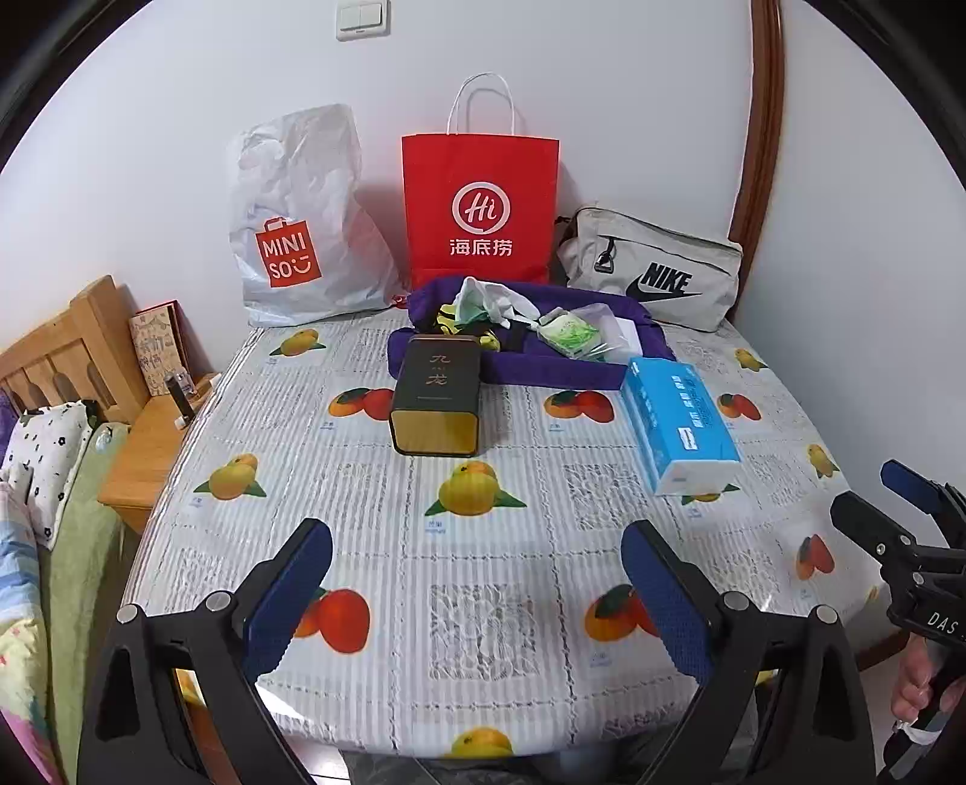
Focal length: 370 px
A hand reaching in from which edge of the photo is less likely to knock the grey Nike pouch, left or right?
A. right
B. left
B

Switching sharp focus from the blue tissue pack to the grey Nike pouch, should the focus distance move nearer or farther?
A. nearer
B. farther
B

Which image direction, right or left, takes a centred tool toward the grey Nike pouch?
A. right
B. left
A

